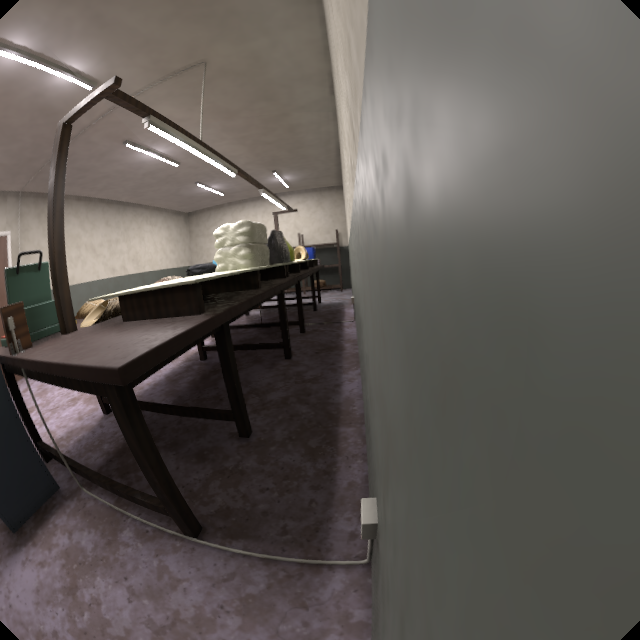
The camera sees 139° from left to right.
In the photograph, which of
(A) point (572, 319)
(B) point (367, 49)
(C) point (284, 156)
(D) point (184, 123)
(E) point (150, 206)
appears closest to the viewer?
(A) point (572, 319)

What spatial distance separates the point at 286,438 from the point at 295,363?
101.7 cm

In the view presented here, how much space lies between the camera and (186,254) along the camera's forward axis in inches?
264.04

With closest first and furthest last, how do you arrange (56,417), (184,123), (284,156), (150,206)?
(56,417)
(184,123)
(284,156)
(150,206)

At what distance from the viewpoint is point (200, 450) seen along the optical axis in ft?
3.810

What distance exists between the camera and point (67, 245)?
2858 mm

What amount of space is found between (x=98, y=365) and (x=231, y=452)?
92.1cm

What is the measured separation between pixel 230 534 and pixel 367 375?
2.553ft

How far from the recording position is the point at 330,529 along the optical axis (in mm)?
715

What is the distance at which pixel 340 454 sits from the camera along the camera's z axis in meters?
1.115

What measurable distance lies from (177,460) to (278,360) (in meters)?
1.371

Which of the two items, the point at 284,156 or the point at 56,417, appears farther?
the point at 284,156

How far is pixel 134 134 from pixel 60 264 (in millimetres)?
2501

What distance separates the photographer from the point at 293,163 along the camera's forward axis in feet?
13.996

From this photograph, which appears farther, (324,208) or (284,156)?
(324,208)

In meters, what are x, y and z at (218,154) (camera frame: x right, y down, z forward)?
(-0.800, -1.305, 1.697)

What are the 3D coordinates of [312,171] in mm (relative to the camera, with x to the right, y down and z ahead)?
(-154, -3049, 4848)

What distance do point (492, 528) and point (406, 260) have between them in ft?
0.566

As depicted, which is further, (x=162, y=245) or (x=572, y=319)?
(x=162, y=245)

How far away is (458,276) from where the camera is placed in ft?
0.305

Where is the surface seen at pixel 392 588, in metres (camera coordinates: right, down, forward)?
(0.088, 0.325, 0.192)

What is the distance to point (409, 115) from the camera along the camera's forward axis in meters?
0.112

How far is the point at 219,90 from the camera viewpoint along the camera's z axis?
174.5 centimetres
